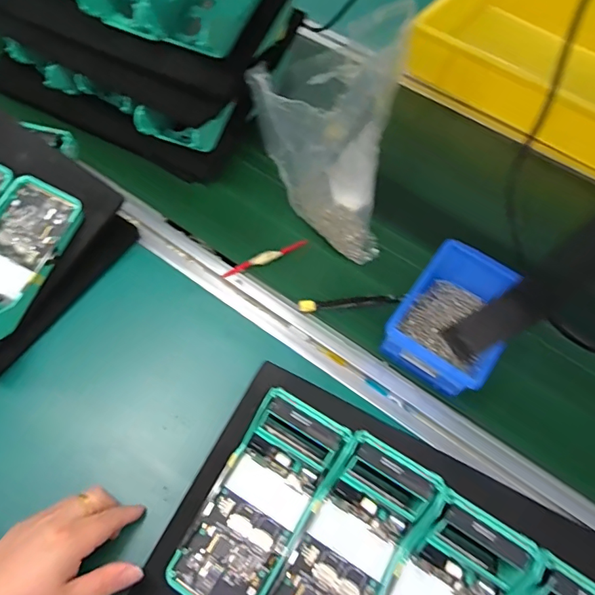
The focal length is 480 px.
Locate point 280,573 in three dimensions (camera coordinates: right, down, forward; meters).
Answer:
(-0.014, 0.214, 0.371)

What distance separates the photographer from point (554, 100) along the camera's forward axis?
506 millimetres

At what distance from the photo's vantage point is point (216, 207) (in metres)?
0.695

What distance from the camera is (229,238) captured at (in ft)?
2.364

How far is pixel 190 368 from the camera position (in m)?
0.568

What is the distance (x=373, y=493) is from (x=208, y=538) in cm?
13.8

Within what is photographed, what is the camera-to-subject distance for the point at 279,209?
680 mm

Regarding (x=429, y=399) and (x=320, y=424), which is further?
(x=429, y=399)

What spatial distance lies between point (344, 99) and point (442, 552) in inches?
14.93

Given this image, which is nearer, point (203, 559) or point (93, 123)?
point (203, 559)

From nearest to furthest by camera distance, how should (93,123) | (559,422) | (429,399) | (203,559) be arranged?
(203,559) → (429,399) → (93,123) → (559,422)

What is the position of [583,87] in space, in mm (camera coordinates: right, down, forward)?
(266, -197, 488)

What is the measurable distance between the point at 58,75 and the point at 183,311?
0.324m

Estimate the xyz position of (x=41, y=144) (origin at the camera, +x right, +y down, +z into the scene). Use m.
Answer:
(-0.273, -0.163, 0.492)

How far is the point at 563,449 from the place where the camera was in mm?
783

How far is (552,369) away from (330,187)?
0.507 meters

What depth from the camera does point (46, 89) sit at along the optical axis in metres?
0.578

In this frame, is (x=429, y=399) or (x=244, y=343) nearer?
(x=429, y=399)

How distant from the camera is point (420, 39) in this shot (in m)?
0.694

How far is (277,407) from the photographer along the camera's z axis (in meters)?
0.389

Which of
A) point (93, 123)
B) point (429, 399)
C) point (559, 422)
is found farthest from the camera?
point (559, 422)

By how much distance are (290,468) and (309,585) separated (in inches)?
3.47

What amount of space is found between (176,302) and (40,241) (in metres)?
0.166
